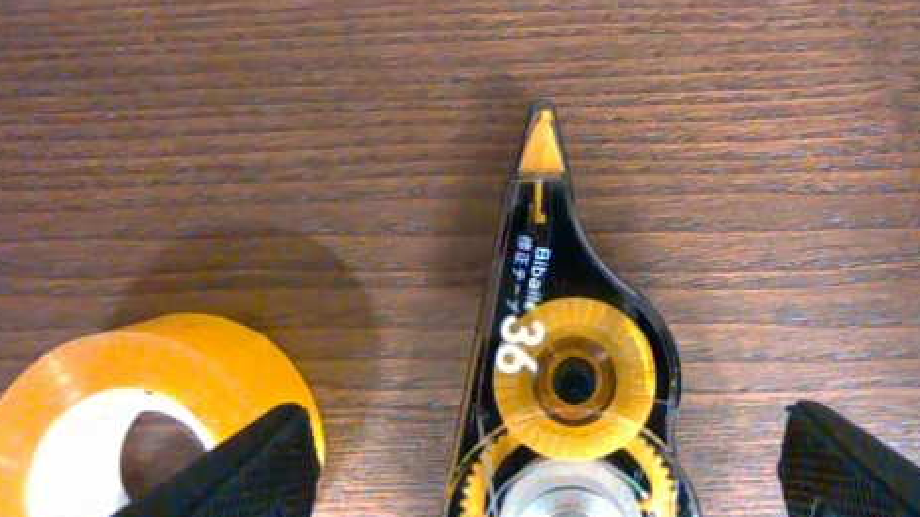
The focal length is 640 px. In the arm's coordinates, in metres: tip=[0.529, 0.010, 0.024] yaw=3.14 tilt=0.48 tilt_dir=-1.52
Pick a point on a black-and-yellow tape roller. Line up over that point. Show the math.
Black-and-yellow tape roller: at (565, 389)
Going straight down, the gripper lands at: (552, 406)
Error right in the image ≈ 0.002 m
Error up in the image ≈ 0.003 m
Image right, in the arm's axes = (cos(yaw), sin(yaw)) = (cos(3.14), sin(3.14)) = (-1.000, 0.002)
Image up, in the arm's axes = (-sin(yaw), cos(yaw)) = (-0.002, -1.000)
Move = error right × image right + error up × image up = 0.002 × (-1.000, 0.002) + 0.003 × (-0.002, -1.000) = (-0.002, -0.003) m
Target = tip + move = (0.529, 0.010) + (-0.002, -0.003) = (0.527, 0.007) m
Length of the move = √((-0.002)² + (-0.003)²) = 0.004 m
Already lined up (within 0.02 m)? 0.004 < 0.02, so yes
